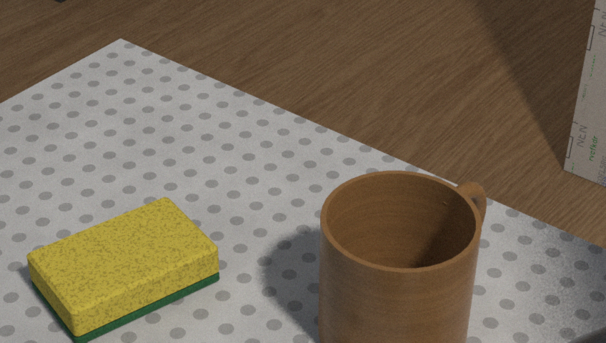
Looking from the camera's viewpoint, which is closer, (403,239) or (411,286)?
(411,286)

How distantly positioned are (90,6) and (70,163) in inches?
81.85

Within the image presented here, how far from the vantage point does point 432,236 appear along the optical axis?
0.602m

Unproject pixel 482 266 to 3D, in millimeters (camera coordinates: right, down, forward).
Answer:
(109, 58, 646)

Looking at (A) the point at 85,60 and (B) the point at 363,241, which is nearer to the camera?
(B) the point at 363,241

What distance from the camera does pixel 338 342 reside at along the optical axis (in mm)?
570

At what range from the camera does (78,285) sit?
1.937 feet

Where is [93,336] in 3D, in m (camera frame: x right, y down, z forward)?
(-0.117, 0.092, 0.592)

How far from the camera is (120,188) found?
706 mm

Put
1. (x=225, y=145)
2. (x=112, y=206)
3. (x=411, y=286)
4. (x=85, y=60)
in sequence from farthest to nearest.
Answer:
(x=85, y=60) → (x=225, y=145) → (x=112, y=206) → (x=411, y=286)

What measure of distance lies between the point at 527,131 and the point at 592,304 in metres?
1.701

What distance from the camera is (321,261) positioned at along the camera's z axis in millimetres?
562

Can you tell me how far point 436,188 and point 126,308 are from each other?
187 mm

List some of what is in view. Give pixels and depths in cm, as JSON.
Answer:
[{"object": "sponge", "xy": [123, 269], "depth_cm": 60.2}]

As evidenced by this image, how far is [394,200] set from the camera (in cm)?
59.6

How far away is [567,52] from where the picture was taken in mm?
2556

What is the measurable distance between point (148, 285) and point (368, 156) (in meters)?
0.205

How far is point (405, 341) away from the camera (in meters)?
0.549
